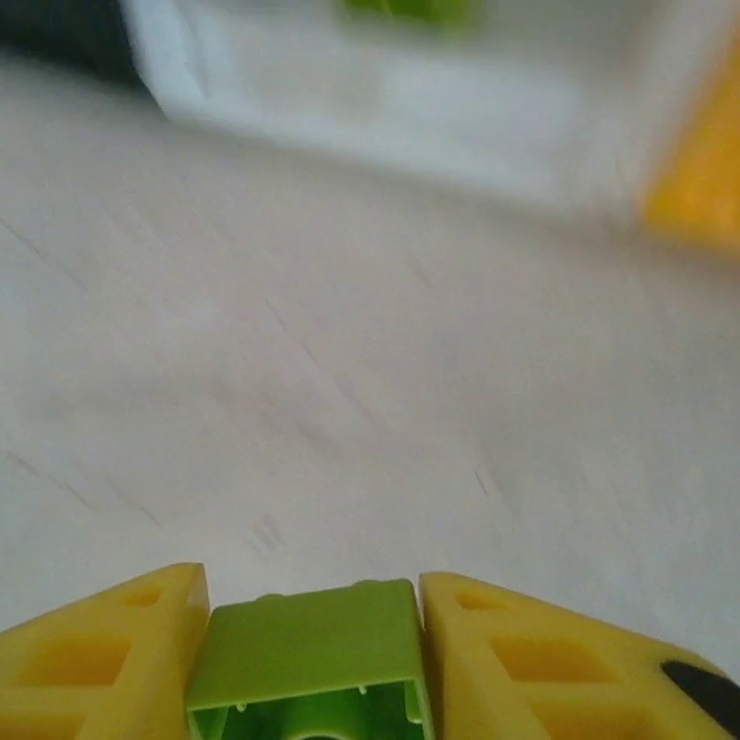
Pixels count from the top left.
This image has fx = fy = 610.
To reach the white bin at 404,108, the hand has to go right.
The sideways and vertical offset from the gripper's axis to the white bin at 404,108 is 0.020 metres to the right and 0.066 metres up.
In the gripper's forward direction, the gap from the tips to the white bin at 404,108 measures 0.075 metres.
